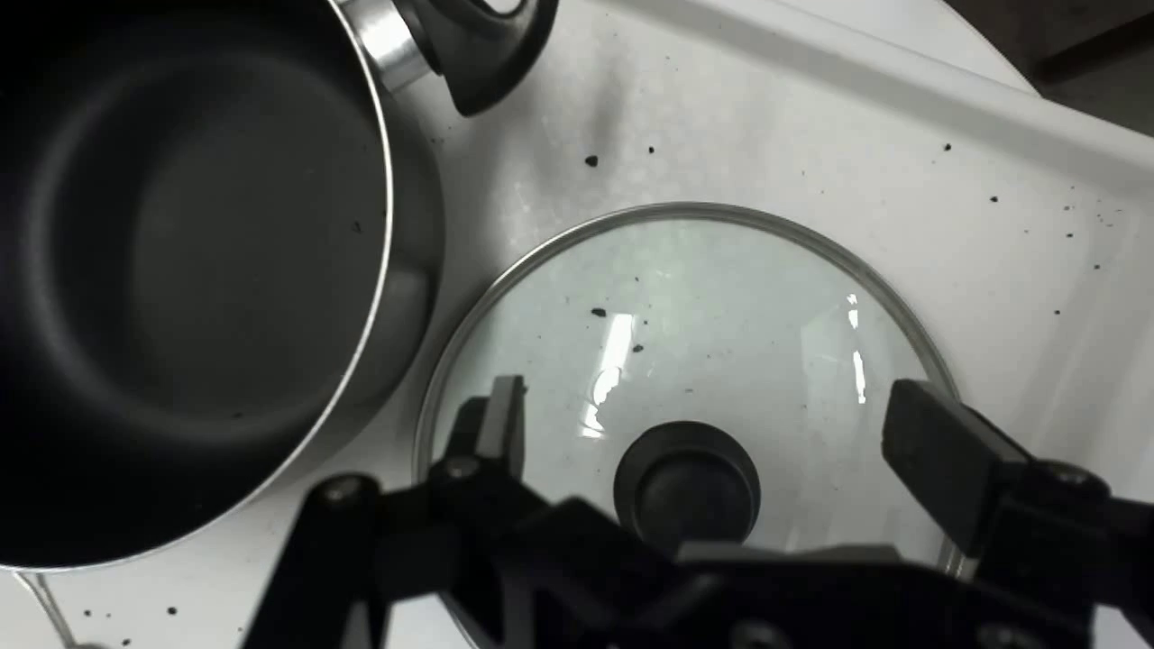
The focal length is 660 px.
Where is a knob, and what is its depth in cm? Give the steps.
Pixel: (690, 490)
Edges: (614, 494), (756, 476)
Size in the image = √((756 − 614)² + (494 − 476)²) = 143 px
Physical size ≈ 5.6 cm
Distance from the camera = focal length × physical size ÷ size in the image = 660 × 5.6 ÷ 143 = 25.8 cm
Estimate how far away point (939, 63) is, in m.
0.276
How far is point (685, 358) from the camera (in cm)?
30.6
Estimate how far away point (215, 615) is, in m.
0.338
